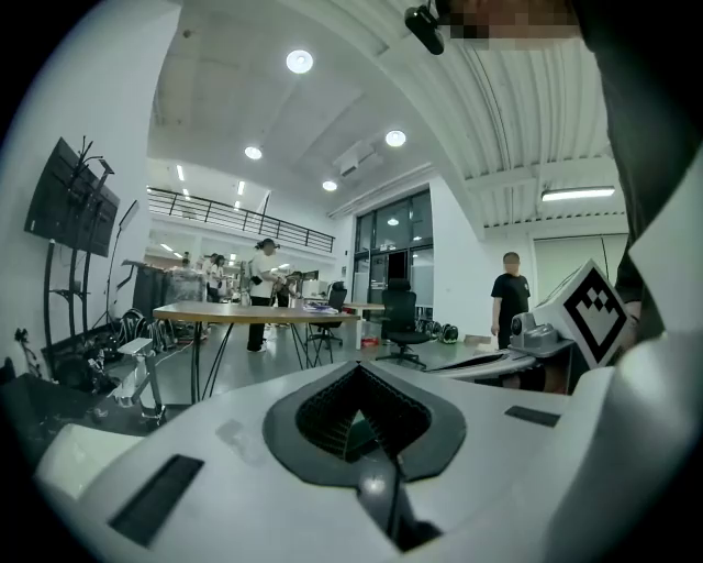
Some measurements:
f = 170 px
How far is point (341, 317) located from point (324, 276), in m?
Answer:
6.46 m
How far off is point (253, 228) from point (419, 158), in m?
Answer:
6.07 m
For this image, is point (324, 276) less than 3.7 m away from the camera? Write 1 for yes and 0 for no.
Answer:
0
How much farther from the camera is point (222, 168) than point (341, 317), in m?
Answer:
3.26 m
